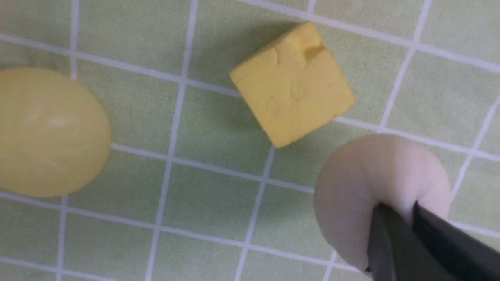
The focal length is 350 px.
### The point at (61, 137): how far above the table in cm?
3.3 centimetres

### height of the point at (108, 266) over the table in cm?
0.0 centimetres

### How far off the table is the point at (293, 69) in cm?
3.6 centimetres

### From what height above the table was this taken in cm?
16.9 centimetres

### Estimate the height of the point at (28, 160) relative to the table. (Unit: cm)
3.7 centimetres

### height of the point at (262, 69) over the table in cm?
3.5 centimetres

